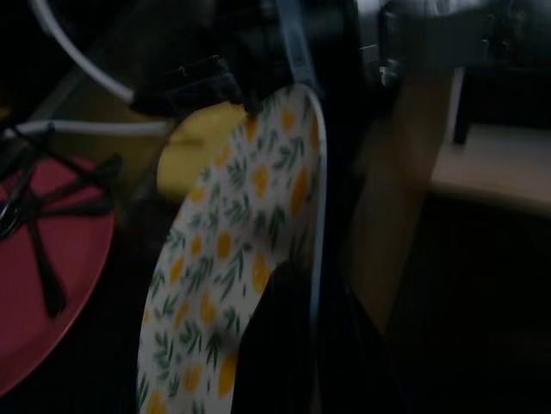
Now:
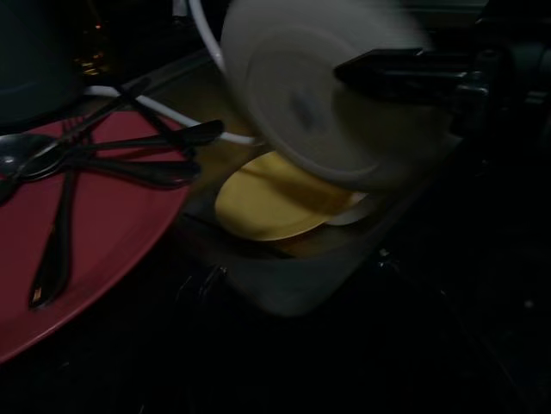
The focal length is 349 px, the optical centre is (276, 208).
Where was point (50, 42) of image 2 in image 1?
out of view
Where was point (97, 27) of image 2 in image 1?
out of view
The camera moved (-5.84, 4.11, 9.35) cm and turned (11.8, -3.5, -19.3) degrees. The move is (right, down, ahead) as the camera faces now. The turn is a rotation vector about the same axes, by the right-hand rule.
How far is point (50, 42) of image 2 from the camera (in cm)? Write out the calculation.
Match in image 1: out of view, so can't triangulate
Estimated depth ~ 33.6 cm
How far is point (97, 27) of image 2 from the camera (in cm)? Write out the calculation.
Match in image 1: out of view, so can't triangulate
Estimated depth ~ 39.9 cm
